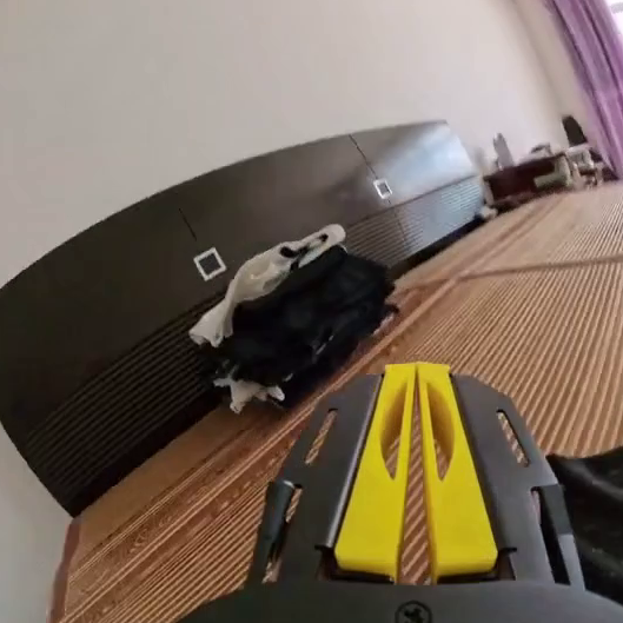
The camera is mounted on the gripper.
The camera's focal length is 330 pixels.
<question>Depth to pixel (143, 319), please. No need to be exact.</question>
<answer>75 centimeters</answer>
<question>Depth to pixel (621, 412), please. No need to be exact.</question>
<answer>20 centimeters</answer>
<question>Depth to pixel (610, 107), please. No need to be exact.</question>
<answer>170 centimeters</answer>
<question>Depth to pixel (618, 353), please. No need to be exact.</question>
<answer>26 centimeters</answer>
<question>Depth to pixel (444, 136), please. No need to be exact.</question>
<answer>138 centimeters</answer>
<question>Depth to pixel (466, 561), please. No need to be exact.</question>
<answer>5 centimeters</answer>
